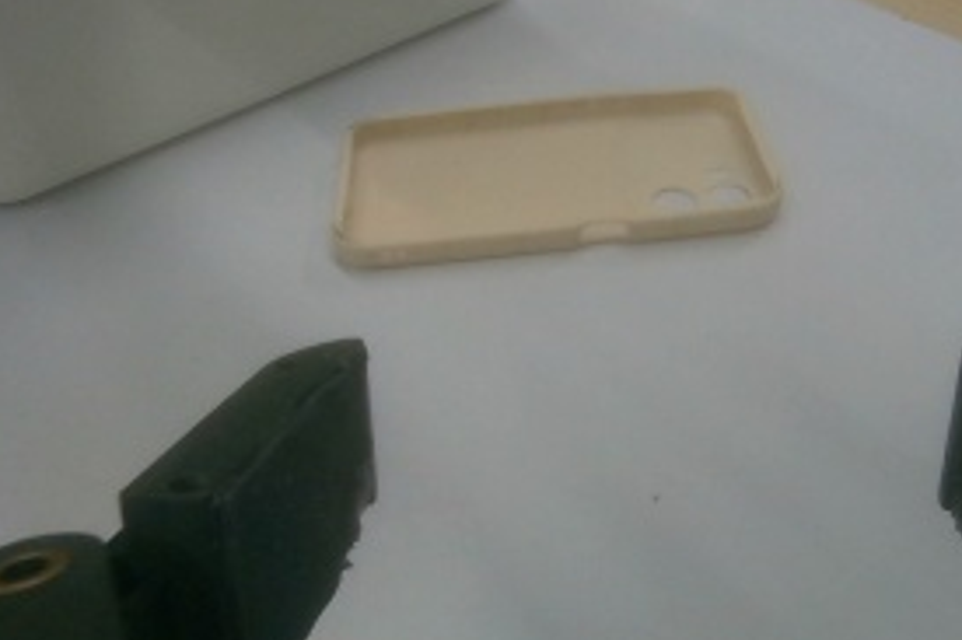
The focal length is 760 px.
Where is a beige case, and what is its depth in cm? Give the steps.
Position in the image: (550, 173)
Edges: (339, 197), (764, 154)
Size in pixels = √((764 − 339)² + (197 − 154)²) = 427 px
Real size ≈ 16.7 cm
Distance = focal length × real size / size in pixels = 760 × 16.7 / 427 = 29.7 cm
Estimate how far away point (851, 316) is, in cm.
25.2
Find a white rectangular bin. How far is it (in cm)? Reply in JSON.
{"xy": [162, 33], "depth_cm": 29.2}
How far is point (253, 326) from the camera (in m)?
0.26
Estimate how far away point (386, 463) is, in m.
0.22
